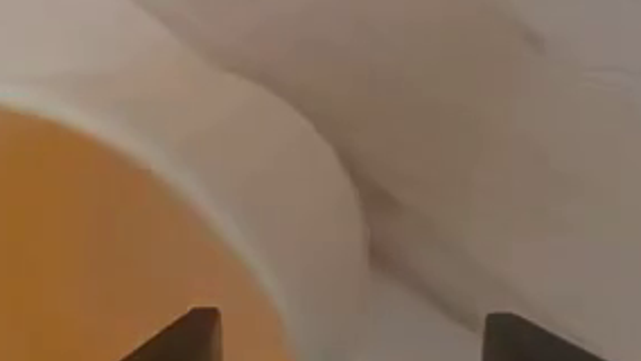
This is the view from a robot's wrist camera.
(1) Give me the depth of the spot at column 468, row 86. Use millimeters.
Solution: roughly 165 mm
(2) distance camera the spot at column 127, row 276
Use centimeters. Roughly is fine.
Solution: roughly 18 cm
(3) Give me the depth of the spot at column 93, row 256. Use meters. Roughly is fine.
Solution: roughly 0.18 m
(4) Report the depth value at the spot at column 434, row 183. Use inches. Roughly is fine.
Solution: roughly 7 in
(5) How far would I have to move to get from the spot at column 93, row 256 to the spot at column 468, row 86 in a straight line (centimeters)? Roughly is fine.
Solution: roughly 10 cm
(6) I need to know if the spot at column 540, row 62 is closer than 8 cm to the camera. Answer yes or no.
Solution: no
